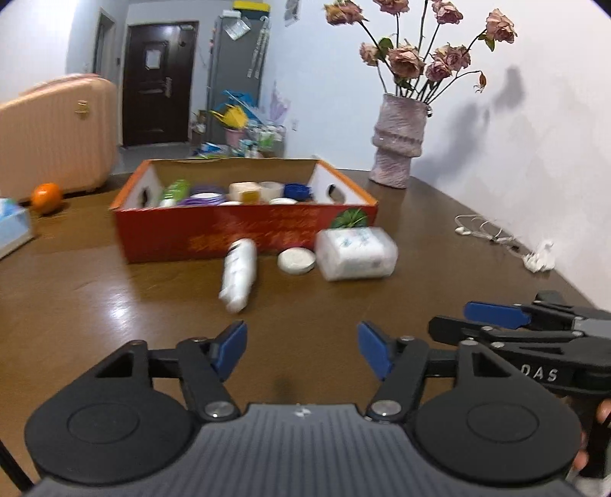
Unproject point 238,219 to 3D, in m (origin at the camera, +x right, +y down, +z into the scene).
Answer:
(-0.073, -0.039, 0.306)

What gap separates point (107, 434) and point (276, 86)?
260.5cm

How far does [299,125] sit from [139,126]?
133.94 inches

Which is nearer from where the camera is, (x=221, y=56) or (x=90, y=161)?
(x=90, y=161)

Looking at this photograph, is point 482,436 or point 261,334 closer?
point 482,436

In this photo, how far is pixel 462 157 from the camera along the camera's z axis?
0.689 meters

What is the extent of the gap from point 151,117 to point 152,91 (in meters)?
0.434

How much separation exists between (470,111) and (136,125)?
15.222 feet

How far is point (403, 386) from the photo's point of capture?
0.069 meters

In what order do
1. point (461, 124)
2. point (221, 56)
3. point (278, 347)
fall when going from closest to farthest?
point (278, 347) < point (461, 124) < point (221, 56)

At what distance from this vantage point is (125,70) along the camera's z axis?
9.976 ft

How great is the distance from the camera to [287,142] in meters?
1.996

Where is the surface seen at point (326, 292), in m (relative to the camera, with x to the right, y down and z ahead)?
(0.024, 0.040, 0.306)

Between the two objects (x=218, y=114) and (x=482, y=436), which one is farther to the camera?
(x=218, y=114)

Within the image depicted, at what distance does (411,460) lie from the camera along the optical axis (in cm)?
4.1

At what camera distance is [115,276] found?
0.889 ft

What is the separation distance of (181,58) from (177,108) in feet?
2.751

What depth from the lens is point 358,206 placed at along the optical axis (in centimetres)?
34.8

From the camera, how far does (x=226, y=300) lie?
272 millimetres

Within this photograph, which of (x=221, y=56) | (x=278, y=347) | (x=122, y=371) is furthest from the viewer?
(x=221, y=56)

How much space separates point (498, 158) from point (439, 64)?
11.33 inches

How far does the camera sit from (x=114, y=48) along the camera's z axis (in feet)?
8.237

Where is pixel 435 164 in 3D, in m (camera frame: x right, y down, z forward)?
(0.409, -0.286, 0.795)
